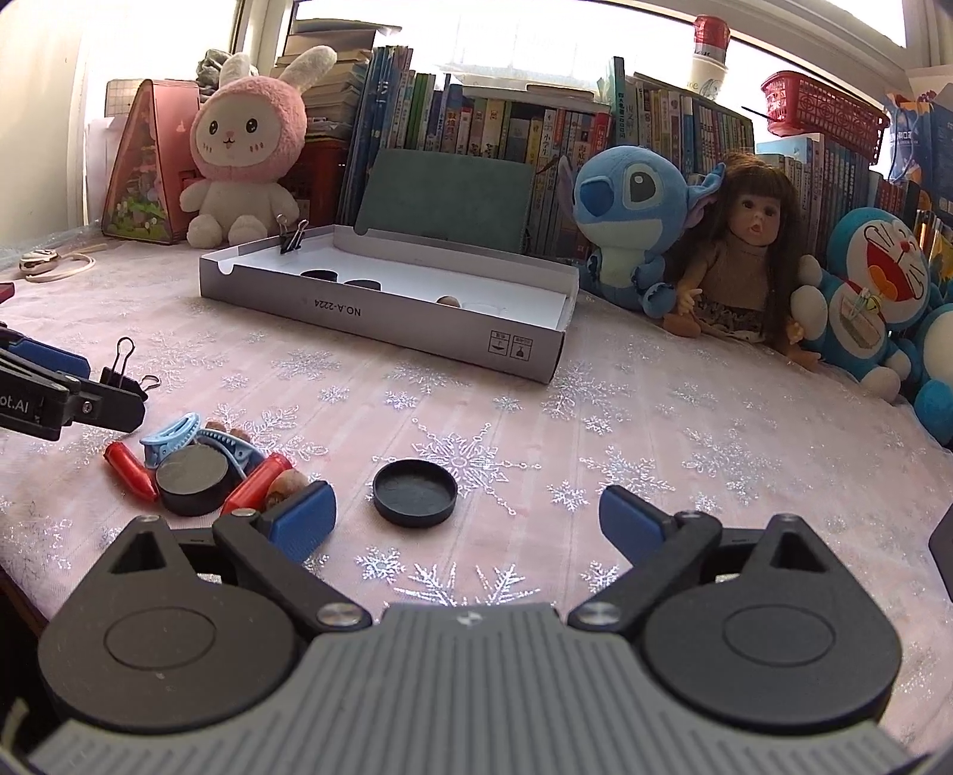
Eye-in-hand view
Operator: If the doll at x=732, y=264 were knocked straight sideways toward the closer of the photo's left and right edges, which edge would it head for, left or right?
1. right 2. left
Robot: 1.
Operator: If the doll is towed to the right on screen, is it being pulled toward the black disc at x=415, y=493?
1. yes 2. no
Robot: 2.
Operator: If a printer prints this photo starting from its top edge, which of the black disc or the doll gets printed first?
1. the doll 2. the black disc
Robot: 1.
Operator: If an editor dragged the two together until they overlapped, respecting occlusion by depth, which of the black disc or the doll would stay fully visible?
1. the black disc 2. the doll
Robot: 1.
